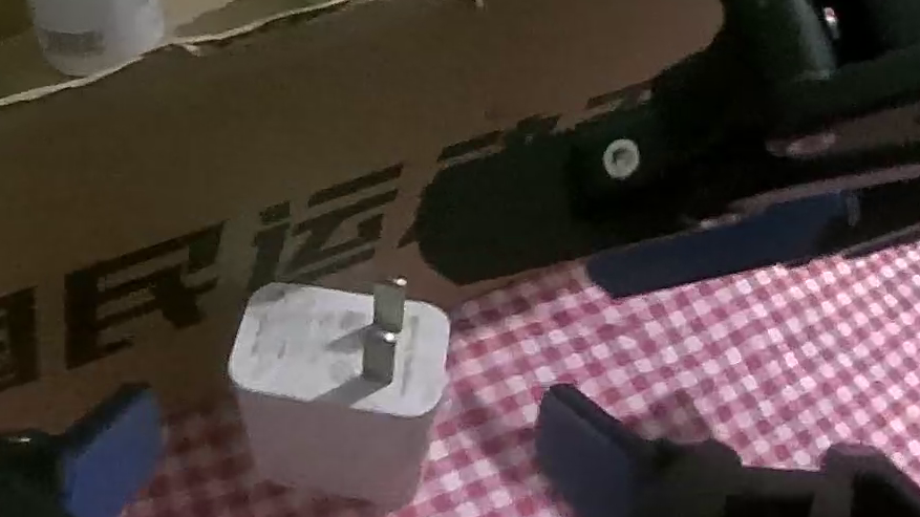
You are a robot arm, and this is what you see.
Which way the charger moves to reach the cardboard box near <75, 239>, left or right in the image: left.
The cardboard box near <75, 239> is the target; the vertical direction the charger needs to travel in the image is up.
